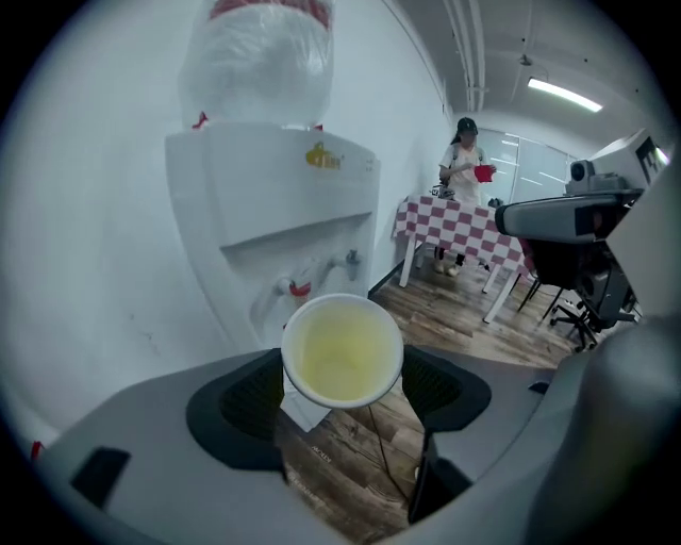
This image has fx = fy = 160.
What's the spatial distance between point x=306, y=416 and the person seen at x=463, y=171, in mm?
1856 millimetres

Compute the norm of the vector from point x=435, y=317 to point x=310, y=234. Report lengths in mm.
1122 millimetres

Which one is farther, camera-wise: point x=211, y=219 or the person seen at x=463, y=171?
The person seen at x=463, y=171

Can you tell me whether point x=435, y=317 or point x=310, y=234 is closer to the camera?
Point x=310, y=234

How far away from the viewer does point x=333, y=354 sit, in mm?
89 millimetres

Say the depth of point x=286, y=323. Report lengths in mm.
239 millimetres

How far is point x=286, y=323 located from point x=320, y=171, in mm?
215 millimetres

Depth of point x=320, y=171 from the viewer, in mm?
155 millimetres

